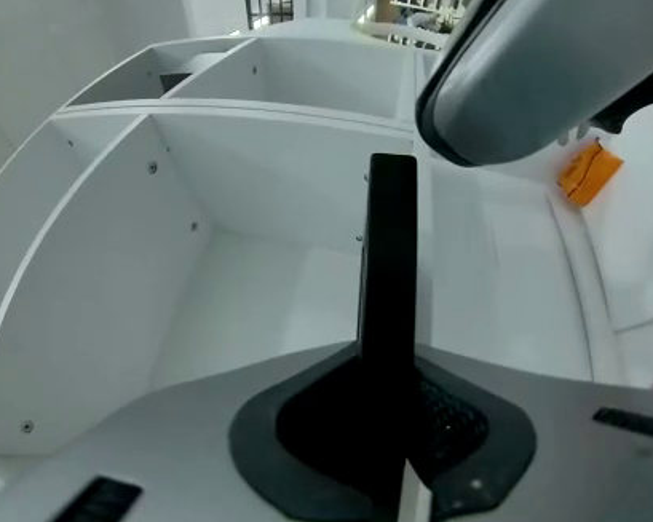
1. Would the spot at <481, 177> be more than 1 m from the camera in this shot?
no
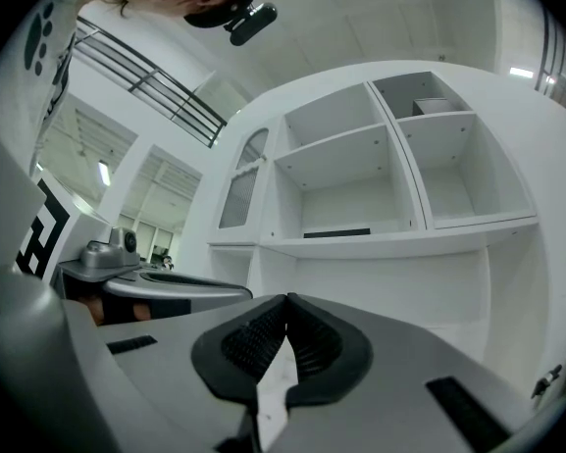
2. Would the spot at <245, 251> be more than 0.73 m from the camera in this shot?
no
